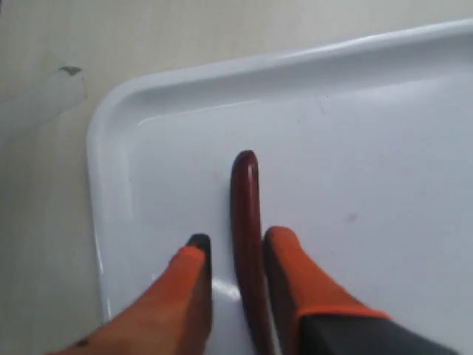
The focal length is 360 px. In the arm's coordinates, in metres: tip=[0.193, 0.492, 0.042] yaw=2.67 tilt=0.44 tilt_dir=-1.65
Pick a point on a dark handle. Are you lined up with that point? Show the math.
Dark handle: at (245, 199)
Where the gripper would land: (248, 251)
Error right in the picture ≈ -0.002 m
Error up in the picture ≈ 0.020 m
Picture right, in the arm's axes = (cos(yaw), sin(yaw)) = (cos(2.67), sin(2.67)) = (-0.891, 0.454)
Picture up, in the arm's axes = (-sin(yaw), cos(yaw)) = (-0.454, -0.891)
Move = error right × picture right + error up × picture up = -0.002 × (-0.891, 0.454) + 0.020 × (-0.454, -0.891) = (-0.007, -0.019) m
Target = tip + move = (0.193, 0.492) + (-0.007, -0.019) = (0.186, 0.473) m
Length of the move = √((-0.007)² + (-0.019)²) = 0.02025 m
Lined up (within 0.02 m)? 0.02025 ≥ 0.02, so no
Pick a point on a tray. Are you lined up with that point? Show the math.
Tray: at (370, 147)
Where the gripper would land: (248, 251)
Error right in the picture ≈ 0.049 m
Error up in the picture ≈ 0.043 m
Picture right, in the arm's axes = (cos(yaw), sin(yaw)) = (cos(2.67), sin(2.67)) = (-0.891, 0.454)
Picture up, in the arm's axes = (-sin(yaw), cos(yaw)) = (-0.454, -0.891)
Move = error right × picture right + error up × picture up = 0.049 × (-0.891, 0.454) + 0.043 × (-0.454, -0.891) = (-0.063, -0.016) m
Target = tip + move = (0.193, 0.492) + (-0.063, -0.016) = (0.130, 0.476) m
Length of the move = √((-0.063)² + (-0.016)²) = 0.065 m
Lined up (within 0.02 m)? 0.065 ≥ 0.02, so no
